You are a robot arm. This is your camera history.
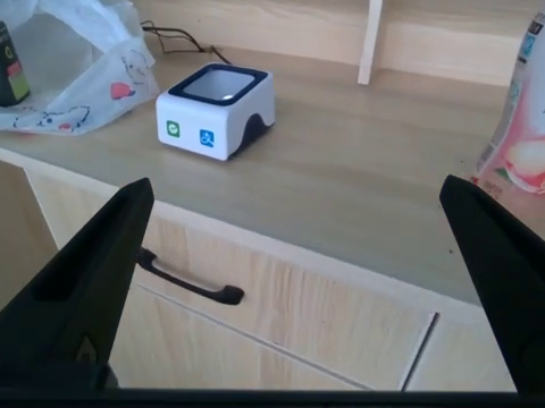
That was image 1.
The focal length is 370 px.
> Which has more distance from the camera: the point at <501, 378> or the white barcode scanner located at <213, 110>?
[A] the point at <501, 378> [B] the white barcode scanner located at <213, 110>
[B]
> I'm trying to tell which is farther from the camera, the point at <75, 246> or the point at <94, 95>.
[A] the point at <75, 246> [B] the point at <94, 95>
[B]
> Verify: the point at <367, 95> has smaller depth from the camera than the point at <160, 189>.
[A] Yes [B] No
[B]
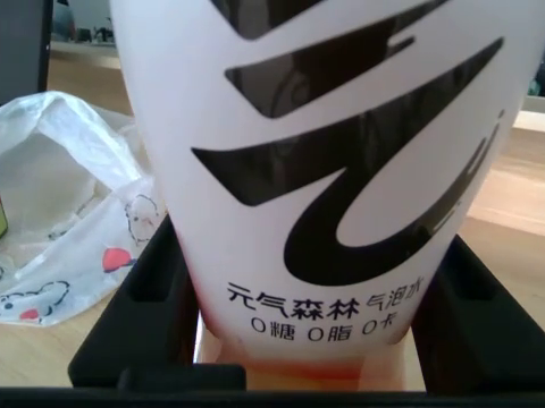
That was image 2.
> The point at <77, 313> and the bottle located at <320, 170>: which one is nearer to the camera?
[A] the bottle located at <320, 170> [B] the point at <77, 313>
[A]
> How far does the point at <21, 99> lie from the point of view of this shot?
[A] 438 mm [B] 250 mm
[A]
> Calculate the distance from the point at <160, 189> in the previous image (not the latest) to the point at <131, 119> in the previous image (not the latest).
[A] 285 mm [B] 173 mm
[B]
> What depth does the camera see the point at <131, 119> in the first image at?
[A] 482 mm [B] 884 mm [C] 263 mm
[A]
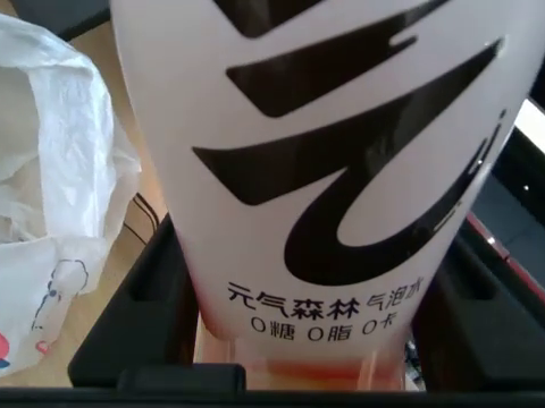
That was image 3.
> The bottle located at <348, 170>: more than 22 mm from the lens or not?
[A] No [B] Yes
[B]
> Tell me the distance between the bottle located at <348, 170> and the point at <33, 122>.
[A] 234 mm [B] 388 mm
[B]
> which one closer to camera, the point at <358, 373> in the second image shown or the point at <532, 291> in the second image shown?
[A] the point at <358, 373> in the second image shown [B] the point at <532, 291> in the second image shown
[A]
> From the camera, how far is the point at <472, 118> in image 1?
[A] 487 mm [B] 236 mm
[A]
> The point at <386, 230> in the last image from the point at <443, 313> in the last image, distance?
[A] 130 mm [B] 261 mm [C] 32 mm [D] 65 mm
[C]
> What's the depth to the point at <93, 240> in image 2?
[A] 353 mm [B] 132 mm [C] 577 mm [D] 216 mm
[A]
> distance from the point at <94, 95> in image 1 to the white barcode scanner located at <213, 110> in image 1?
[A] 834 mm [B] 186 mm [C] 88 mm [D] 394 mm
[B]
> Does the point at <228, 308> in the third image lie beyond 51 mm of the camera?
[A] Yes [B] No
[A]
